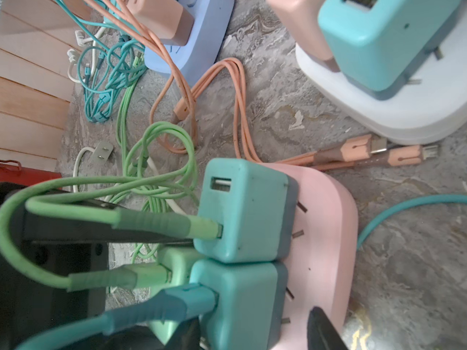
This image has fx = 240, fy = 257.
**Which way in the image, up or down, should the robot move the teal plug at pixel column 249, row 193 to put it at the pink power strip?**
down

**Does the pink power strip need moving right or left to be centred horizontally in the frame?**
left

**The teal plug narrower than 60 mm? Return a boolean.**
true

